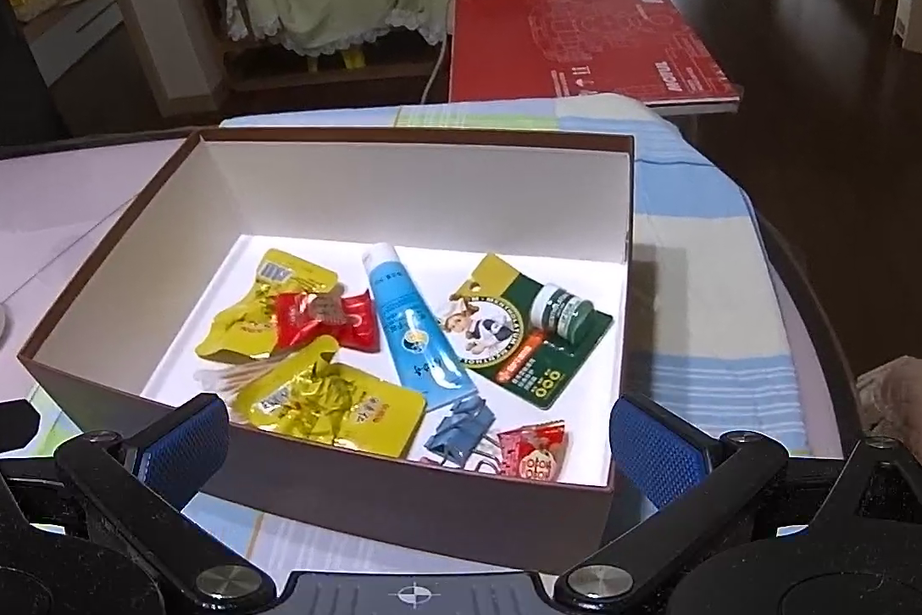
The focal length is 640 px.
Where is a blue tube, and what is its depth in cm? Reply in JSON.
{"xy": [431, 370], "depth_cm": 43.0}
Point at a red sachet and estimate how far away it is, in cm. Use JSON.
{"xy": [304, 316], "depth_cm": 46.3}
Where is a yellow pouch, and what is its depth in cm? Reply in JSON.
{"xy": [243, 332], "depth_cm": 47.2}
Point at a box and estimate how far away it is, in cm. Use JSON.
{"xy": [544, 201], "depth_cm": 45.8}
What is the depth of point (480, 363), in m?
0.437
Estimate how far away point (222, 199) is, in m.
0.552
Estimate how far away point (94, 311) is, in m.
0.408
